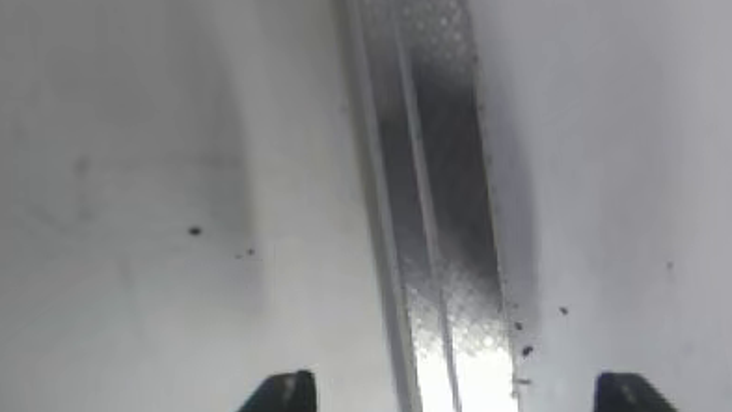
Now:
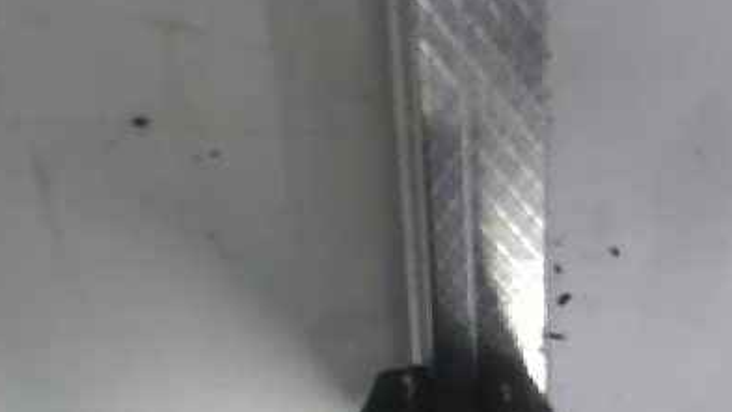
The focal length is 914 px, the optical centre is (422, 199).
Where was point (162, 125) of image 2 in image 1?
[211, 233]
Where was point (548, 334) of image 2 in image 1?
[517, 380]
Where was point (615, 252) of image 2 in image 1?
[564, 311]
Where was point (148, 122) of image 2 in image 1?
[200, 231]
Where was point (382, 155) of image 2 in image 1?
[373, 244]
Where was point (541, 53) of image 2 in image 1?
[482, 159]
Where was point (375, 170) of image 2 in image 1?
[368, 256]
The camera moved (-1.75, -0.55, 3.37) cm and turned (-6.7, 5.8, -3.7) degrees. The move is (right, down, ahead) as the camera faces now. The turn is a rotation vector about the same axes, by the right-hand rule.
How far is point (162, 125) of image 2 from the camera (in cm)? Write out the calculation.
In image 1: (211, 233)
Lens distortion: small
Corrected for the turn = (211, 233) rotated by (6.7, -5.8, 3.7) degrees = (112, 108)
Shift in x = 112 - 162 = -50 px
Pixels from centre = 112 - 422 = -310 px
Depth = (focal length * move right - pixels from centre * move ahead) / shift = (914 * (-1.75) - (-310) * 3.37) / (-50) = (-1599.5 - (-1044.7)) / (-50) = -554.8 / (-50) = 11.1 cm
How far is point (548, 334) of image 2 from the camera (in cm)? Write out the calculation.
In image 1: (517, 380)
Lens distortion: small
Corrected for the turn = (517, 380) rotated by (6.7, -5.8, 3.7) degrees = (415, 273)
Shift in x = 415 - 548 = -133 px
Pixels from centre = 415 - 422 = -7 px
Depth = (focal length * move right - pixels from centre * move ahead) / shift = (914 * (-1.75) - (-7) * 3.37) / (-133) = (-1599.5 - (-23.59)) / (-133) = -1575.91 / (-133) = 11.8 cm
